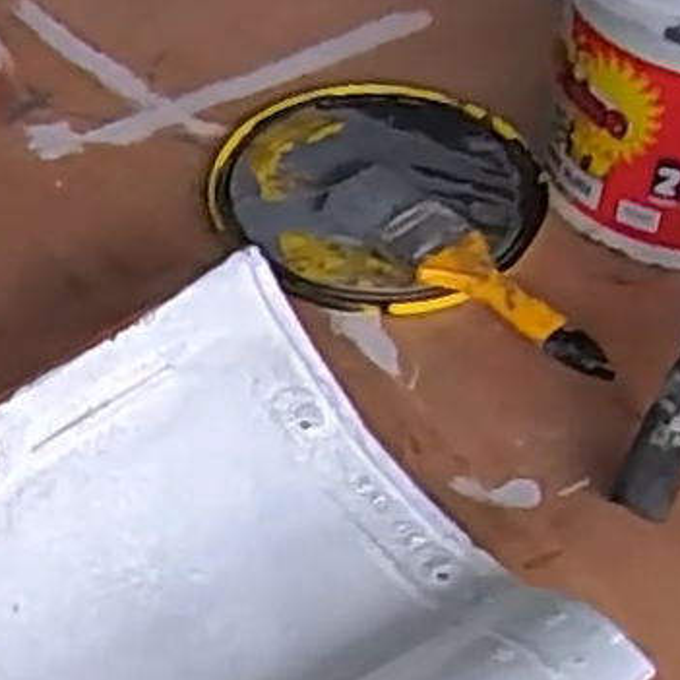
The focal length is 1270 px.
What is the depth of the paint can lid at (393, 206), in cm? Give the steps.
Edge pixels: (204, 198), (548, 198)
True span parallel to the image plane ≈ 20.8 cm
Span in the image = 548 − 204 = 344 px
Distance = focal length × true span / span in the image = 1270 × 20.8 / 344 = 76.8 cm
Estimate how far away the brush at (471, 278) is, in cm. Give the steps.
Edge pixels: (337, 181), (613, 372)
True span parallel to the image plane ≈ 18.8 cm
Span in the image = √((613 − 337)² + (372 − 181)²) = 336 px
Distance = focal length × true span / span in the image = 1270 × 18.8 / 336 = 71.1 cm
